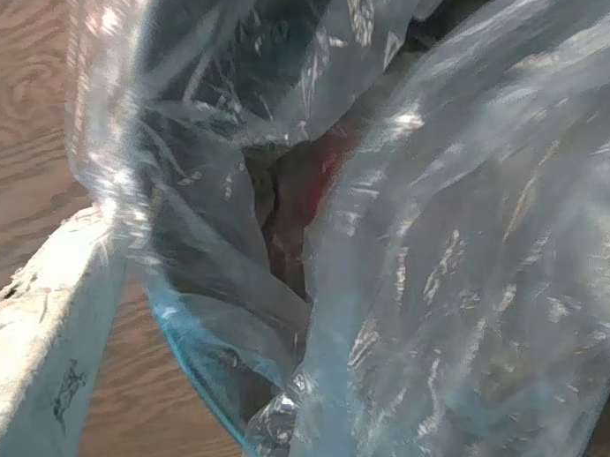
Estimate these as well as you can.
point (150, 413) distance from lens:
48cm
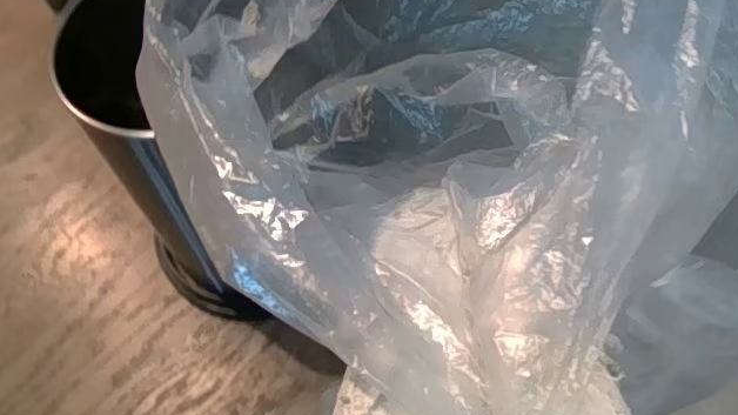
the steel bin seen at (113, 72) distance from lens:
68cm
